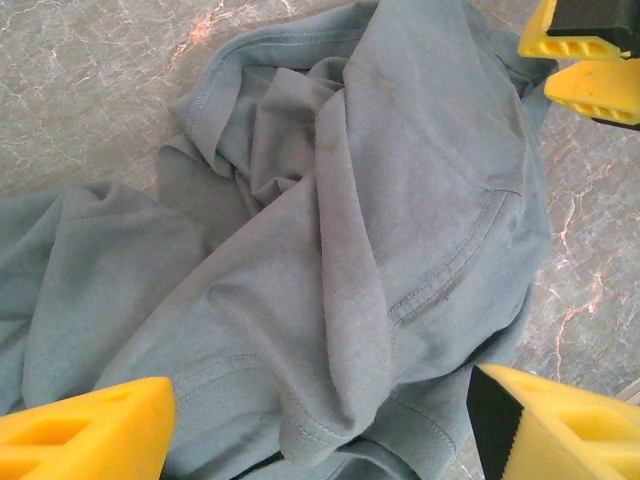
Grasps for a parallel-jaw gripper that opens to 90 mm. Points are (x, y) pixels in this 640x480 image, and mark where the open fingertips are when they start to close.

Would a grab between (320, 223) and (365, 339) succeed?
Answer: No

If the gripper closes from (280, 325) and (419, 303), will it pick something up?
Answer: Yes

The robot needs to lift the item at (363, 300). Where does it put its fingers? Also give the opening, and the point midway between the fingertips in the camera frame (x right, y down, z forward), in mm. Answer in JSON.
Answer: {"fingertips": [[291, 277], [394, 259]], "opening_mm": 47, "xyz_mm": [13, 12, 170]}

